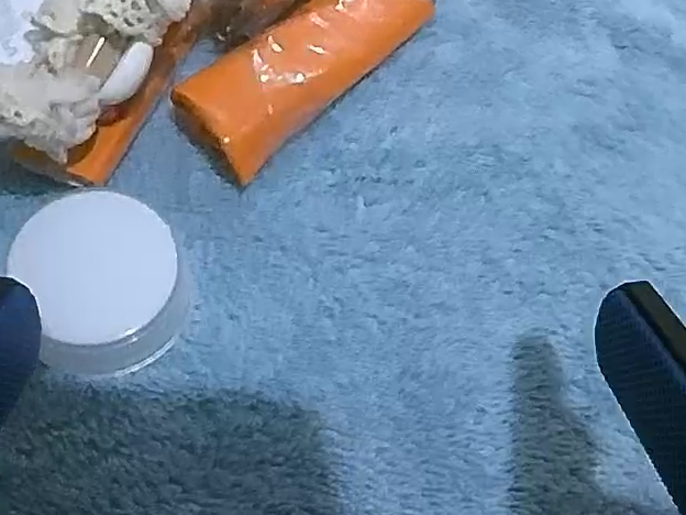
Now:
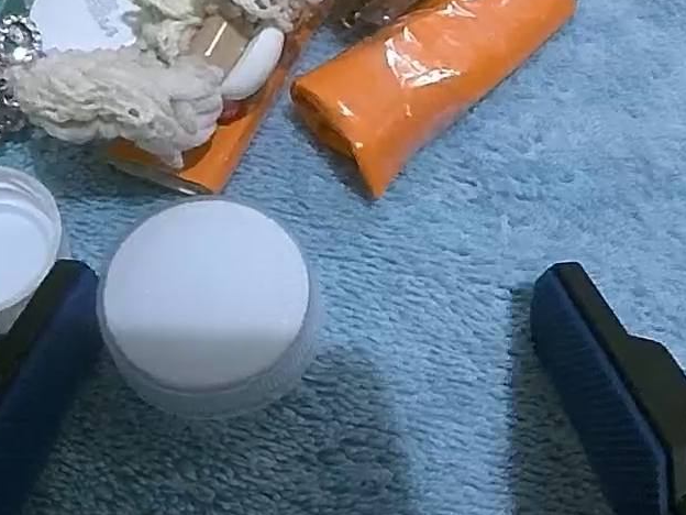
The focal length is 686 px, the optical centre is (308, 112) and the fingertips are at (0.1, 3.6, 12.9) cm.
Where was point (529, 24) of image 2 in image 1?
[384, 29]
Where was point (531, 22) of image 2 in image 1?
[386, 27]
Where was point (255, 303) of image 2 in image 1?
[133, 277]
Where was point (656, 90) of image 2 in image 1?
[510, 84]
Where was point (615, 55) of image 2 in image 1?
[472, 54]
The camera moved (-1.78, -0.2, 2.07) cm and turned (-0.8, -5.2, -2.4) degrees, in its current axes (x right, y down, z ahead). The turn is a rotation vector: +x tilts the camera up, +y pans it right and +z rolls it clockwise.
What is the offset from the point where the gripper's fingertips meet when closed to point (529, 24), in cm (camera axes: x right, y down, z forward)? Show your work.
Match in image 1: (384, 29)
Lens distortion: too large to triangulate
Depth: about 14.0 cm
Right of the camera: about 4.7 cm
Down from the camera: about -1.9 cm
Offset = (right, down, depth) - fingertips = (4.7, -1.9, 14.0) - (0.1, 3.6, 12.9) = (4.6, -5.5, 1.1) cm
Between the fingers? no
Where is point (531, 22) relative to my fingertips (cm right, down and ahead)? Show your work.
Match in image 1: (386, 27)
Lens distortion: too large to triangulate
Depth: about 14.0 cm
Right of the camera: about 4.8 cm
Down from the camera: about -1.9 cm
Offset = (right, down, depth) - fingertips = (4.8, -1.9, 14.0) - (0.1, 3.6, 12.9) = (4.7, -5.5, 1.1) cm
Between the fingers? no
